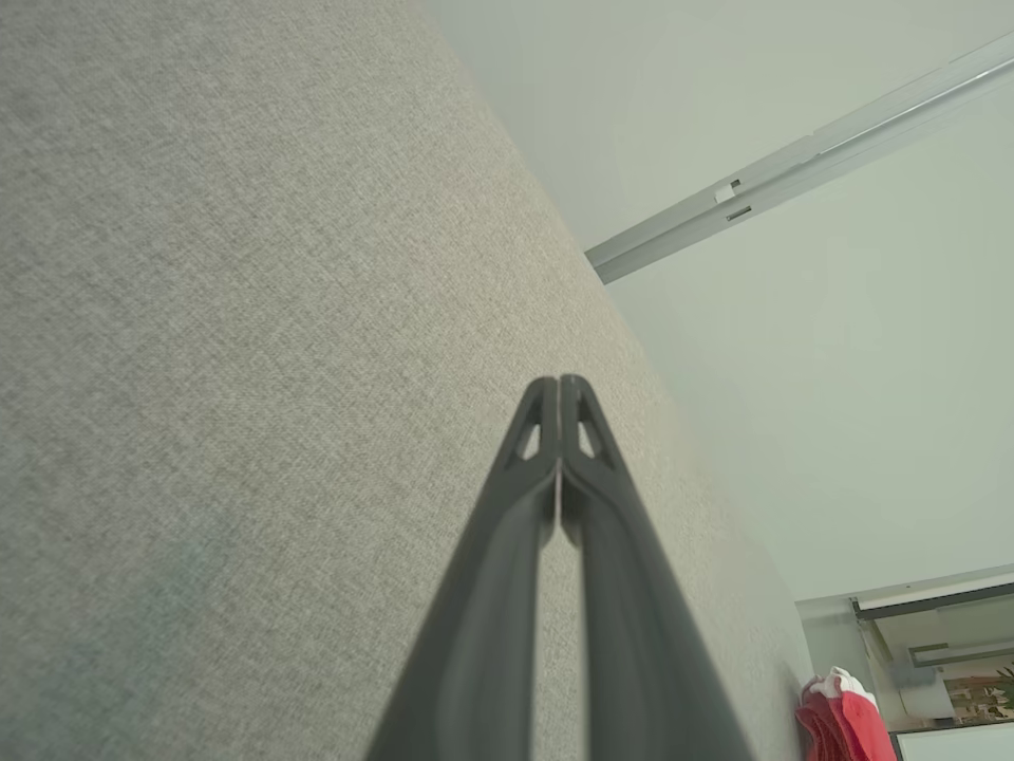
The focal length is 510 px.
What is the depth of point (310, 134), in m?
0.21
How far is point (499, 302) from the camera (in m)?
0.28
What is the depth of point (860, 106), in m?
0.60
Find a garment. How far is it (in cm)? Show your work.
Pixel: (844, 723)
Endpoints: (804, 728), (878, 711)
Apparent span = √((878 − 804)² + (728 − 711)²) = 76 px
Physical span ≈ 6.7 cm
Depth = focal length × physical span ÷ apparent span = 510 × 6.7 ÷ 76 = 45.0 cm
